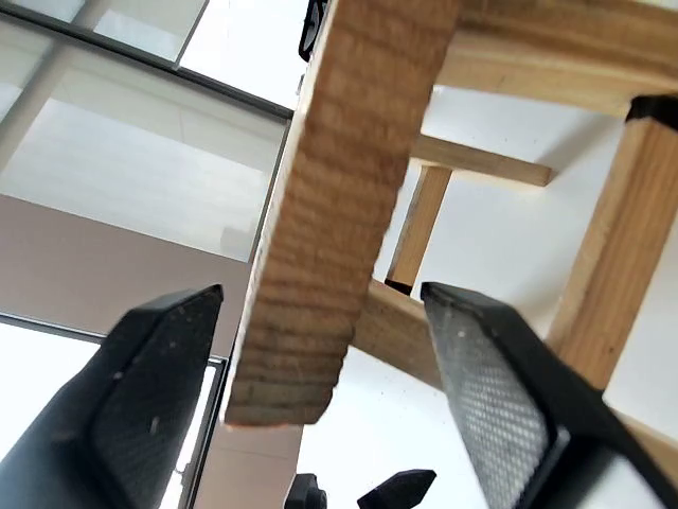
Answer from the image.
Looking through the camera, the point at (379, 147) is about 8.1 centimeters away.
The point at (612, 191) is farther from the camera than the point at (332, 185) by 2.7 centimeters.
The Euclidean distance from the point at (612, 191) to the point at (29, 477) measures 16.2 centimeters.
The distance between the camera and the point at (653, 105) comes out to 10.2 centimeters.
